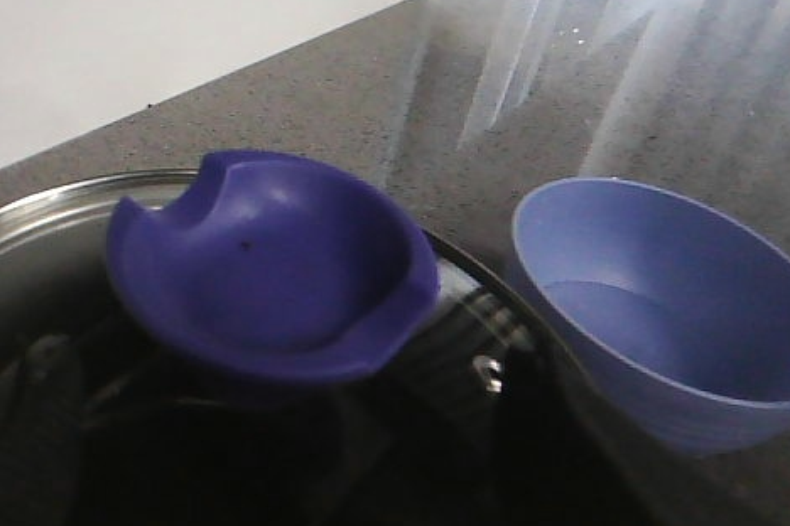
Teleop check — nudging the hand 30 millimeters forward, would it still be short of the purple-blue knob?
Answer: yes
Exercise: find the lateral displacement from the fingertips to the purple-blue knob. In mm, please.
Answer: left 4 millimeters
